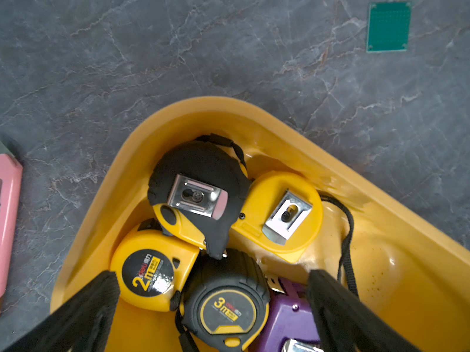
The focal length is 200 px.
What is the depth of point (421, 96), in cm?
14.9
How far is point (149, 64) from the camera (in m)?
0.141
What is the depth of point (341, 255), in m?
0.167
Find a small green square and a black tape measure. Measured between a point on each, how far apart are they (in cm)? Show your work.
Small green square: pixel (390, 15), depth ≈ 13.9 cm
Black tape measure: pixel (223, 308), depth ≈ 13.4 cm
Gap in the image plane ≈ 22.4 cm
Depth gap = 13.9 − 13.4 = 0.5 cm
Total distance = √(gap in the image plane² + depth gap²) = √(22.4² + 0.5²) = 22.4 cm
